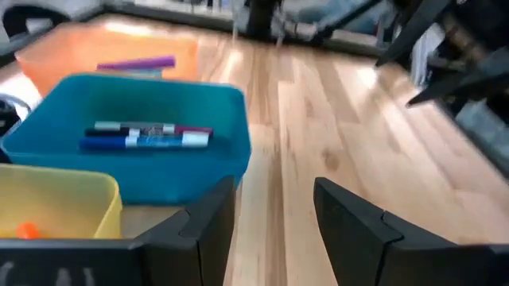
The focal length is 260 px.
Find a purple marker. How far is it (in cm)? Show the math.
Pixel: (161, 62)
Edges: (99, 69), (174, 60)
Size in the image = sqrt((174 - 99)^2 + (69 - 60)^2) = 76 px
Actual size ≈ 11.3 cm
Distance = focal length * actual size / size in the image = 260 * 11.3 / 76 = 38.7 cm
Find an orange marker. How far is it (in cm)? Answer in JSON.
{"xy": [27, 229], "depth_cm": 19.7}
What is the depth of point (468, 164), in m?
0.371
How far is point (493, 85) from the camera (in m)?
0.210
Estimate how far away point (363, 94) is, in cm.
49.4
